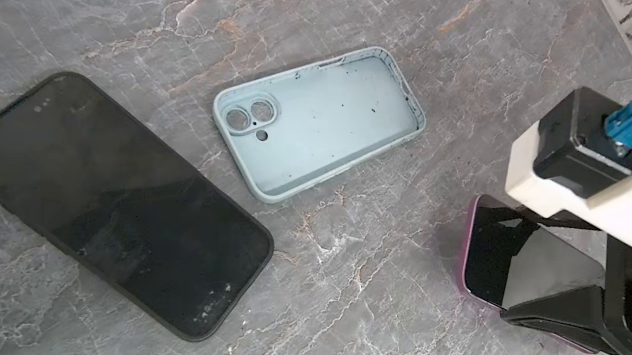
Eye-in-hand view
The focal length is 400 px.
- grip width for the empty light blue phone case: 7.8 cm
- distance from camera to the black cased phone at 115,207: 21.2 cm
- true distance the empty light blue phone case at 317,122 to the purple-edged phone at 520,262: 16.7 cm
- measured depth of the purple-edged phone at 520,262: 26.6 cm
